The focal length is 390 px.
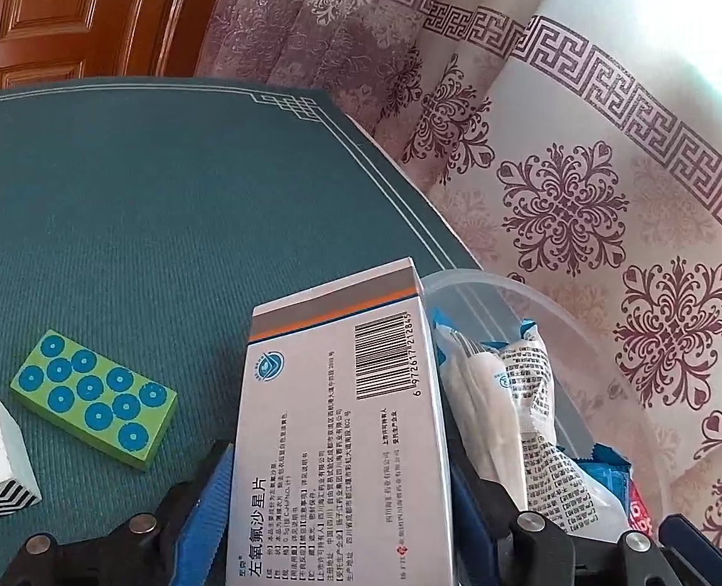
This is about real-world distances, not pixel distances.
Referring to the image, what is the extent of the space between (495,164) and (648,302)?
0.18 m

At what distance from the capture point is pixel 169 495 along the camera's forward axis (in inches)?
2.96

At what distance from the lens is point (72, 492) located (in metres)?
0.09

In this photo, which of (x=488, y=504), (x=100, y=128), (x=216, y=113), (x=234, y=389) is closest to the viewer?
(x=488, y=504)

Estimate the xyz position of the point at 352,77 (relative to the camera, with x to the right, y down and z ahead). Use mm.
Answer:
(-7, -283, 449)

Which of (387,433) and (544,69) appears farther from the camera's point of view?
(544,69)

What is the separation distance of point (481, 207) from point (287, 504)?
306 millimetres

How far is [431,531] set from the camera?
72mm

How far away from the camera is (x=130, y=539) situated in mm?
57

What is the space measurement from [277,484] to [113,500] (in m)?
0.06

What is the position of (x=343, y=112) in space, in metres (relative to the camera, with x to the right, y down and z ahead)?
(-0.019, -0.226, 0.445)

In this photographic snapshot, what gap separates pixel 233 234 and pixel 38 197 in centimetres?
12.9

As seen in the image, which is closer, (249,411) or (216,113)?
(249,411)

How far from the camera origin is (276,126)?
340mm

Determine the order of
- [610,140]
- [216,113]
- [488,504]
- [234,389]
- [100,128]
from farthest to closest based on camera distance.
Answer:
1. [216,113]
2. [610,140]
3. [100,128]
4. [234,389]
5. [488,504]

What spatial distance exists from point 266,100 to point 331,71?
4.40 inches

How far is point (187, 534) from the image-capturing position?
0.210 feet

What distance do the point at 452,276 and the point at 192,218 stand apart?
0.15 m

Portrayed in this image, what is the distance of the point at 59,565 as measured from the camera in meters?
0.05

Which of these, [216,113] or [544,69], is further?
[216,113]

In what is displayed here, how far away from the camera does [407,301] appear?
0.12 metres

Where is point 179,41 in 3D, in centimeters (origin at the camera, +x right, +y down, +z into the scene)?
(-33.9, -51.1, 58.3)

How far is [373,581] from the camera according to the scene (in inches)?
2.73
